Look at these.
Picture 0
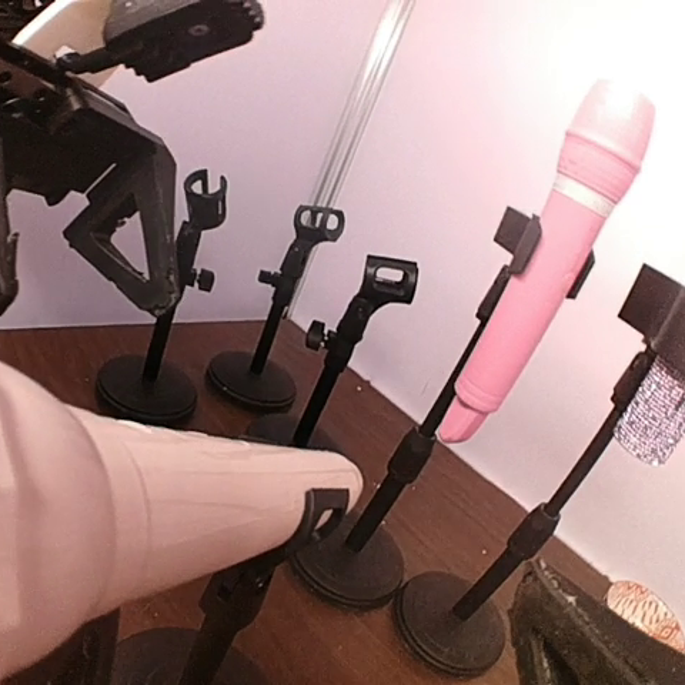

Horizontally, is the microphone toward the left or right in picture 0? right
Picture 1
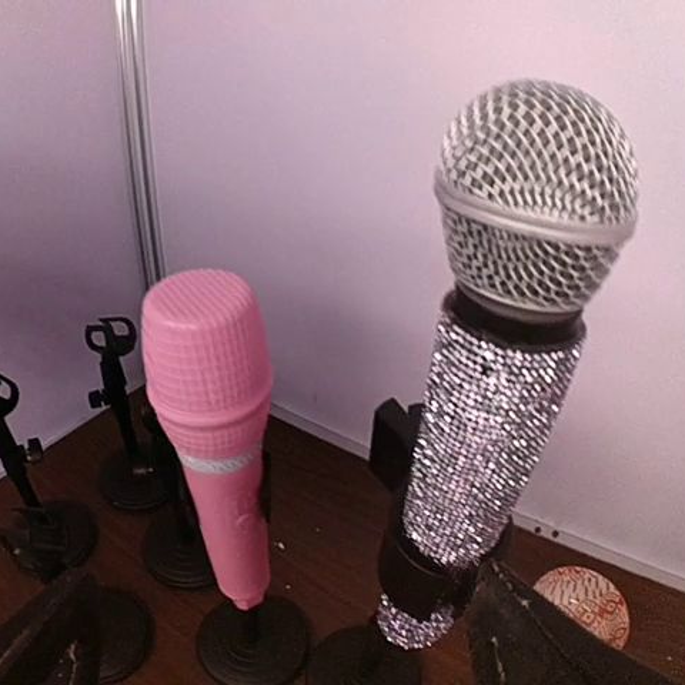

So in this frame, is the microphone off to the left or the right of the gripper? right
